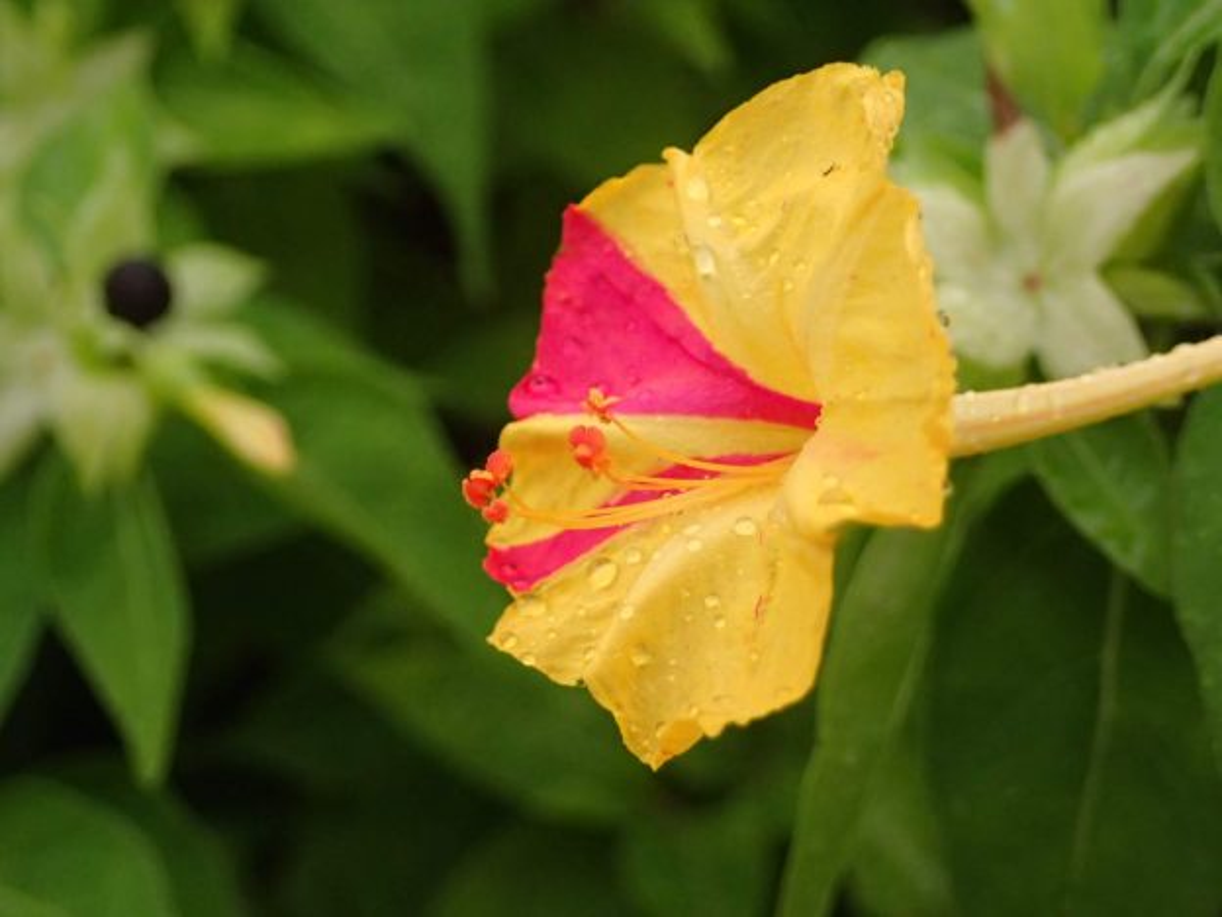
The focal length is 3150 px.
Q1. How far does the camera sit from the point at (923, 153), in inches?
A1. Approx. 5.7in.

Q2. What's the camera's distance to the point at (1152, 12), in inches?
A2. Approx. 5.7in.

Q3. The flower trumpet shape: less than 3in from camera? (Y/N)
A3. N.

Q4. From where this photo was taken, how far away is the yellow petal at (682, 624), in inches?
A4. Approx. 4.8in.

